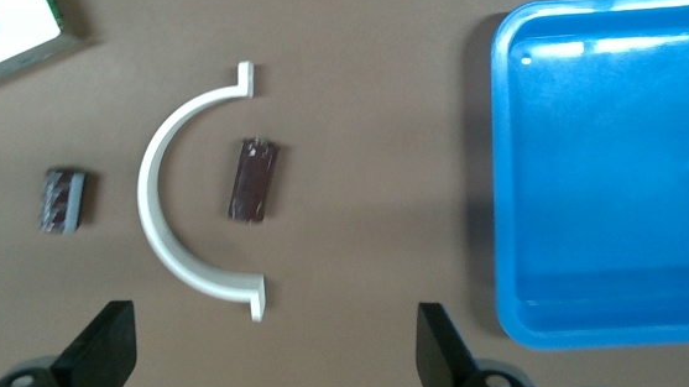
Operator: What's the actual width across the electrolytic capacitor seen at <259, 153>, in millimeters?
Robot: 26 mm.
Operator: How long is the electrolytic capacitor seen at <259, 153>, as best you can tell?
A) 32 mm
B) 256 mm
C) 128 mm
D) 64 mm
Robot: D) 64 mm
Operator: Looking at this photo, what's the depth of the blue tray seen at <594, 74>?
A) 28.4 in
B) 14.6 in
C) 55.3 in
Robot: B) 14.6 in
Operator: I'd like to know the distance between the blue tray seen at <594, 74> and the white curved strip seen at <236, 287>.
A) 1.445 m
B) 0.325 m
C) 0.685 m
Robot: B) 0.325 m
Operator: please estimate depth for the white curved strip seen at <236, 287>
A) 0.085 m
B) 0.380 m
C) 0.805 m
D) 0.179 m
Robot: B) 0.380 m
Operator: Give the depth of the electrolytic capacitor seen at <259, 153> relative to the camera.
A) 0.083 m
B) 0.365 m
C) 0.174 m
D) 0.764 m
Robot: B) 0.365 m
